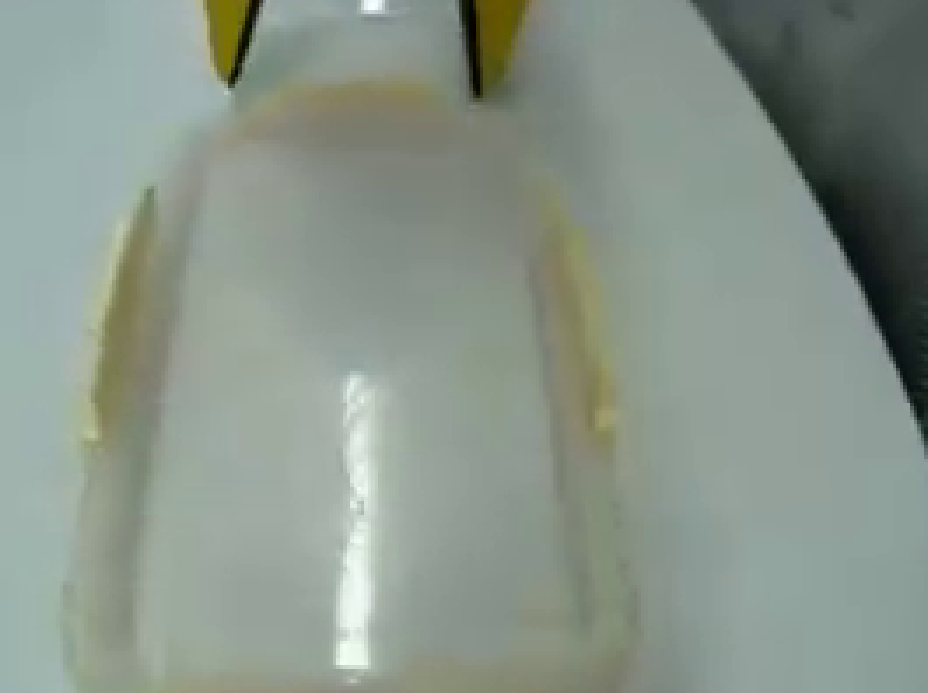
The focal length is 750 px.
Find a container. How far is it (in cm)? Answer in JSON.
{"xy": [355, 586], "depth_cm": 14.4}
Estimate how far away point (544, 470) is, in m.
0.157
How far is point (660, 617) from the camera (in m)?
0.138
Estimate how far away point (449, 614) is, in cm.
14.1
